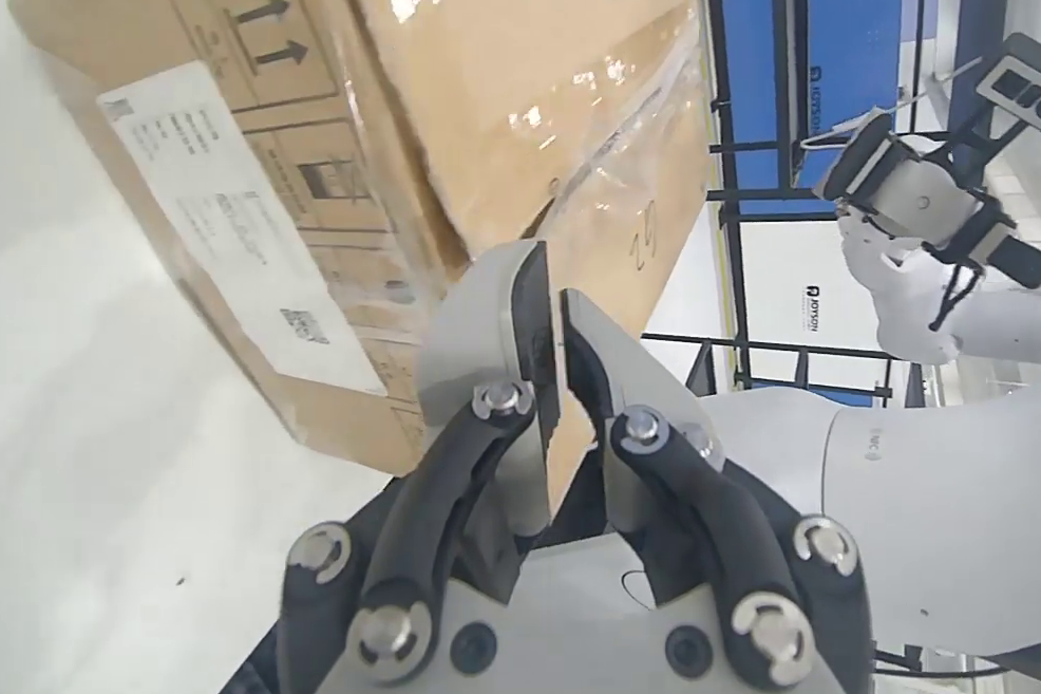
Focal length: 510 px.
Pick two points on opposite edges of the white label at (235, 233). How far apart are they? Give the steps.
Actual size ≈ 12.6 cm
Edges: (148, 78), (318, 381)
Size in the image = √((318 - 148)² + (381 - 78)²) = 347 px
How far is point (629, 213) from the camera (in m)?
0.26
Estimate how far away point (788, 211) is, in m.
3.25
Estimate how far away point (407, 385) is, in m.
0.19
